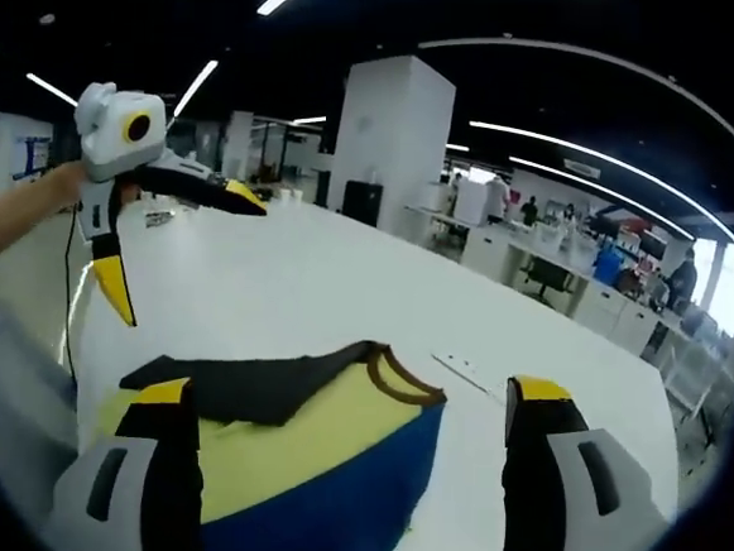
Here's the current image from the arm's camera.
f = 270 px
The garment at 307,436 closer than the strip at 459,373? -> yep
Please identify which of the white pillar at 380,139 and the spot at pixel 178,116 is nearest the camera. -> the white pillar at 380,139
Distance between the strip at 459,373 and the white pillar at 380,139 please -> About 2.90 m, straight-line.
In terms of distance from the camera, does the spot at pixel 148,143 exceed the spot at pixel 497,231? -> nope
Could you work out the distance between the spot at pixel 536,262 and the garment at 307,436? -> Approximately 3.17 m.
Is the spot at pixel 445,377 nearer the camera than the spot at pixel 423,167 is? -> yep
